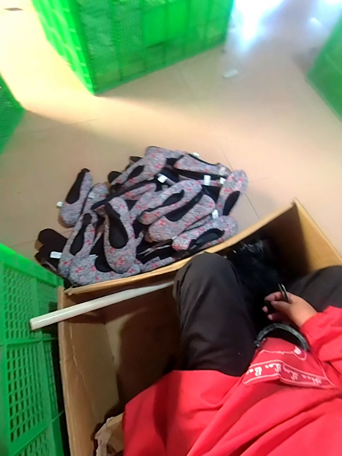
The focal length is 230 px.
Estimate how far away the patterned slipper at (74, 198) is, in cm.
96.4
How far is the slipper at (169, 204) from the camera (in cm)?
82.8
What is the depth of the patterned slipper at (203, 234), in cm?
82.1
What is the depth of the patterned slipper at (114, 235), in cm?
79.3
